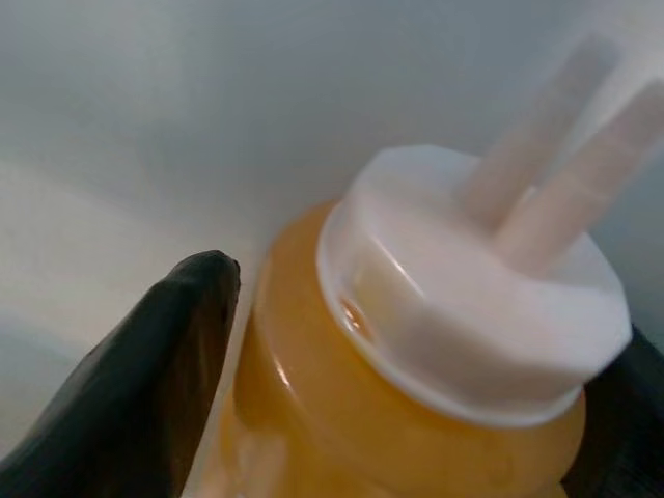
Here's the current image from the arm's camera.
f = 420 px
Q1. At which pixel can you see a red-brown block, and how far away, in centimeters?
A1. not found

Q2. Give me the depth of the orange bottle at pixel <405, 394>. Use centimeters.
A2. 5.7

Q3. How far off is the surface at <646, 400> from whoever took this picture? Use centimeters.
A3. 6.0

